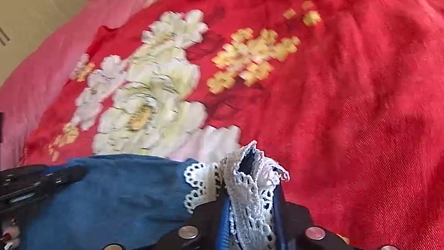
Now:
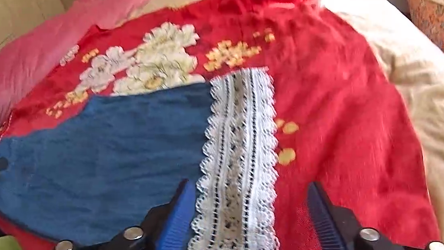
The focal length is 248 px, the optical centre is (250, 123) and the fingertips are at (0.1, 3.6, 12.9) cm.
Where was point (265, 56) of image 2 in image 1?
[306, 61]
